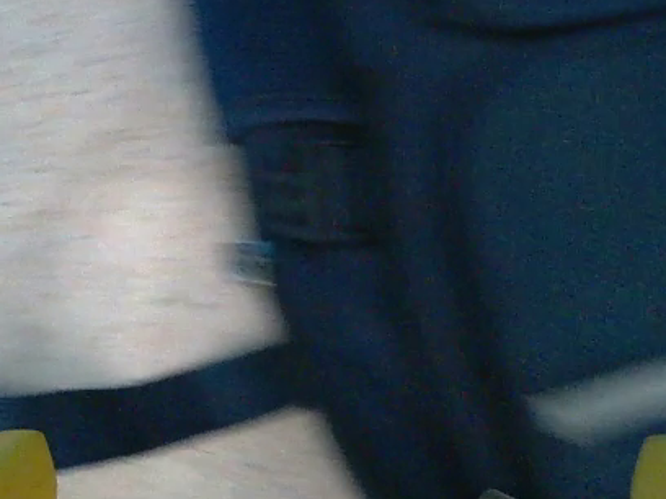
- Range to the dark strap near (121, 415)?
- 21 cm
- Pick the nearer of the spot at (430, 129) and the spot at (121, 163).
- the spot at (430, 129)
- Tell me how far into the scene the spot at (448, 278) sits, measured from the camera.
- 17 cm
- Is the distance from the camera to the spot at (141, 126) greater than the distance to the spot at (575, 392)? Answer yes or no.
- yes
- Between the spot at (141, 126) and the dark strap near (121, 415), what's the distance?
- 10 cm
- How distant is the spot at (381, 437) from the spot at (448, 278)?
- 5 cm
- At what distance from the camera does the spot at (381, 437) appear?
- 18 cm
